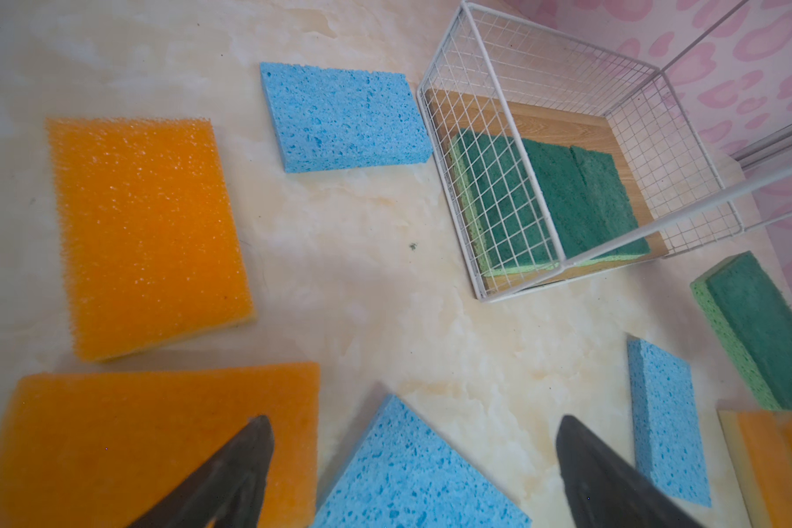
Q1. If someone viewed this photo upside down, would the orange sponge at (156, 284) look lower than the blue sponge at (347, 122) to them?
A: no
B: yes
A1. A

Q2. Which way, right or left in the image, would the orange sponge at (156, 284) be shoved if the blue sponge at (347, 122) were pushed straight into it?
A: right
B: left
A2. B

Q3. If you covered the right half of this photo with your hand, would most of the orange sponge at (156, 284) still be visible?
A: yes
B: no
A3. A

Q4. If a vertical line is drawn on the image halfway between the green sponge at (737, 317) and the blue sponge at (347, 122), is the blue sponge at (347, 122) to its left or right?
A: right
B: left
A4. B

Q5. As the camera sees it, are both 'the gripper isn't left of the green sponge at (737, 317)' and 'the green sponge at (737, 317) isn't right of the gripper' true?
A: no
B: yes
A5. A

